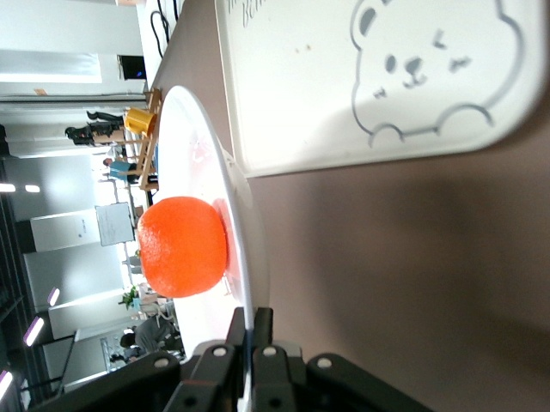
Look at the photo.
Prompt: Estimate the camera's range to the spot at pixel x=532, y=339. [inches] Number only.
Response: 6.3

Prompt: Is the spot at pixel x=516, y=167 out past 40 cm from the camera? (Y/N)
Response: N.

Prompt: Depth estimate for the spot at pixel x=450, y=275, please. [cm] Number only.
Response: 19.7

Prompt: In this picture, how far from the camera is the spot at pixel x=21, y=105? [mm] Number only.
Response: 1146

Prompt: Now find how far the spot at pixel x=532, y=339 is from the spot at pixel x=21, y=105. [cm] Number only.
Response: 147.4

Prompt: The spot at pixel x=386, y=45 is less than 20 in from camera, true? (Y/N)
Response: Y.

